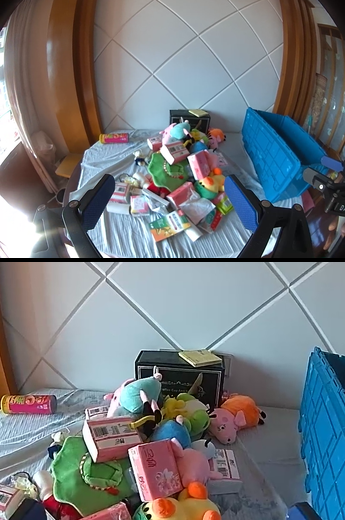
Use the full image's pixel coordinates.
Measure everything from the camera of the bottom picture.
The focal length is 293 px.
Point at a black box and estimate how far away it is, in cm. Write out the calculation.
Position in the image: (181, 379)
Endpoints: (134, 371), (224, 383)
Size in the image = sqrt((224 - 134)**2 + (383 - 371)**2) = 91 px
Real size ~ 28.5 cm
Depth = focal length * real size / size in the image = 293 * 28.5 / 91 = 91.8 cm
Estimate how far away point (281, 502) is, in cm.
65.8
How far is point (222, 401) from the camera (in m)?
0.952
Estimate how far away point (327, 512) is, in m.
0.442
